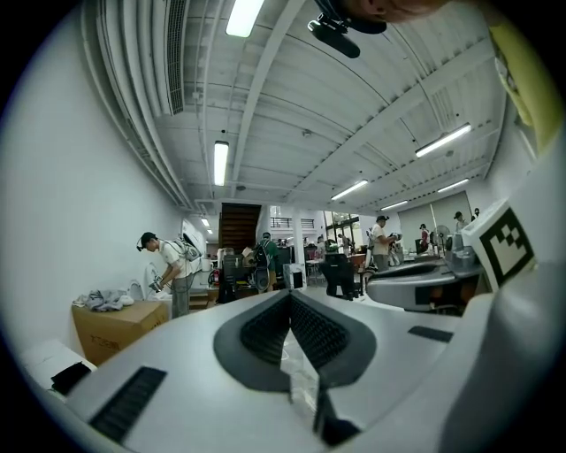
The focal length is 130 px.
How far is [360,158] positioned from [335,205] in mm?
2285

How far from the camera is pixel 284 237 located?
491.1 centimetres

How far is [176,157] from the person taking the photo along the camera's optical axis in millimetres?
1878

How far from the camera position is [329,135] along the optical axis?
6.214 feet

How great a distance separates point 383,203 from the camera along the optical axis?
4.551m

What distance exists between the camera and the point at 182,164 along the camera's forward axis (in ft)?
6.891

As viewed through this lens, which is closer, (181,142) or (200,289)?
(181,142)

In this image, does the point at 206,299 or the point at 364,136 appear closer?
the point at 364,136

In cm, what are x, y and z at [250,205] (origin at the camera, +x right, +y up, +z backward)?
(-120.5, 66.5, -442.5)

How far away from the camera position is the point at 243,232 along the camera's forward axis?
15.479ft

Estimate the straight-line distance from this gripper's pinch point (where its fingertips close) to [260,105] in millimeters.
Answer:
2001

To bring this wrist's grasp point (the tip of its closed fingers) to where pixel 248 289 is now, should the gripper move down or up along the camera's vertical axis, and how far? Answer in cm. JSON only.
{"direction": "down", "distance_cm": 153.4}

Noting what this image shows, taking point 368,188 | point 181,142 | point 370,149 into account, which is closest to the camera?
point 181,142

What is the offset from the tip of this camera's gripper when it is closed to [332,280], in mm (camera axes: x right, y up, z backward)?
(675, -765, -1746)

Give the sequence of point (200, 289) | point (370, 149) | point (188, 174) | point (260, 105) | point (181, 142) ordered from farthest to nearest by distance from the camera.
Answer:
point (200, 289)
point (188, 174)
point (370, 149)
point (181, 142)
point (260, 105)

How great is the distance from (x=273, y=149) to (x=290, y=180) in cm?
114.0

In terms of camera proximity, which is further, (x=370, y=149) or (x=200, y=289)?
(x=200, y=289)

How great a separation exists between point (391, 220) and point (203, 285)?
730.8 cm

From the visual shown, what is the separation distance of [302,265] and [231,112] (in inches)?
142.31

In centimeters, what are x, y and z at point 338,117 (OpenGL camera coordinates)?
(73.9, 154.0, -152.7)

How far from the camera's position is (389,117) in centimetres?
130.7

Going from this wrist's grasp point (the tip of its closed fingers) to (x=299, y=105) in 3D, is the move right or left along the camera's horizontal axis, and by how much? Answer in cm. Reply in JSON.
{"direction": "right", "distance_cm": 15.9}

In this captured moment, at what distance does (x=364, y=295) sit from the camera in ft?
4.184

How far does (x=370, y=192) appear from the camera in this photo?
4050mm

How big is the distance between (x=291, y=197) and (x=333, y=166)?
63.60 inches

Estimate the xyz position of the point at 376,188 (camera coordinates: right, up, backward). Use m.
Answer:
(2.912, 1.179, -3.778)

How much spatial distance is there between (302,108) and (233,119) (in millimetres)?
925
